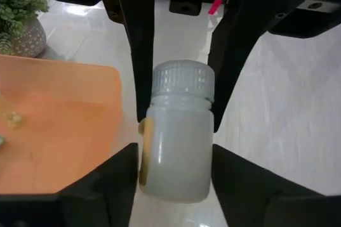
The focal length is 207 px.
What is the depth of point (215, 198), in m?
0.220
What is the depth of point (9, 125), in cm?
28.0
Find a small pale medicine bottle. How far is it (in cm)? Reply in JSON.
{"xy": [176, 139], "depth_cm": 9.0}
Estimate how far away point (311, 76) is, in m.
0.306
